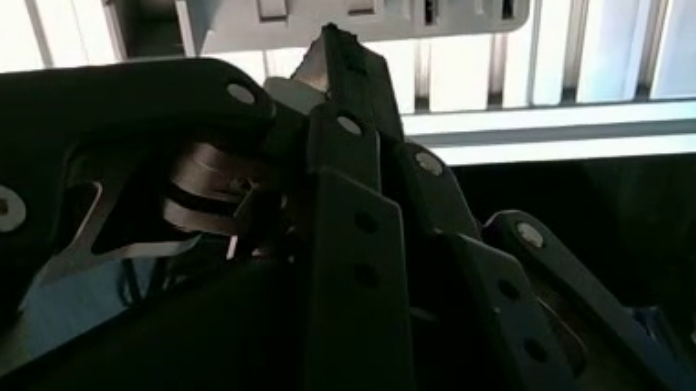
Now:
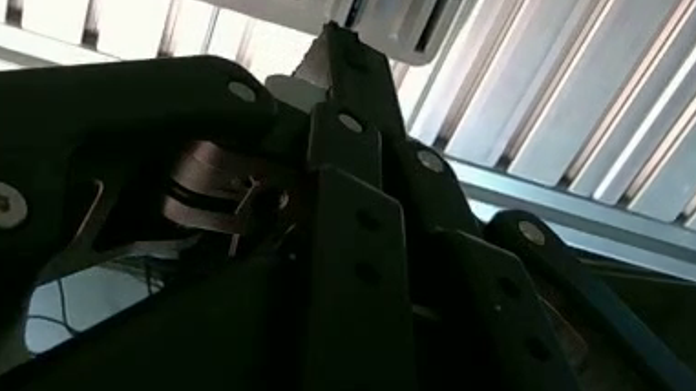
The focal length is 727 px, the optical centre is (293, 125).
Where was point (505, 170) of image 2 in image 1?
[646, 97]
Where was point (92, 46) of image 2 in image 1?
hidden
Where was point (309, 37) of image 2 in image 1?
[400, 42]
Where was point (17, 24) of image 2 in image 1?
hidden
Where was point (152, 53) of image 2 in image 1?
hidden
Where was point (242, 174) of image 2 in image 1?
moved
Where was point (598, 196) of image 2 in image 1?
out of view
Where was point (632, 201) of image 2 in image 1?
out of view
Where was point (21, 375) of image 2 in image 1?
on the gripper
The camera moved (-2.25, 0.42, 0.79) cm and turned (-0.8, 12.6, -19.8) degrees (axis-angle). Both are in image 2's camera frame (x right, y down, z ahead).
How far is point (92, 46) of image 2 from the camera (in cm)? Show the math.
Same point in image 1: hidden, so can't triangulate
Depth by eye ≈ 38.3 cm
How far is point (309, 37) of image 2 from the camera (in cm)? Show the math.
Same point in image 1: (400, 42)
Lens distortion: small
Corrected for the turn = (400, 42) rotated by (0.8, -12.6, 19.8) degrees = (266, 46)
Parallax in x = 266 − 309 = -43 px
Pixels from centre = 266 − 293 = -27 px
Depth = (focal length × move right − pixels from centre × move ahead) ÷ parallax = (727 × (-2.25) − (-27) × 0.79) ÷ (-43) = (-1635.75 − (-21.33)) ÷ (-43) = -1614.42 ÷ (-43) = 37.5 cm
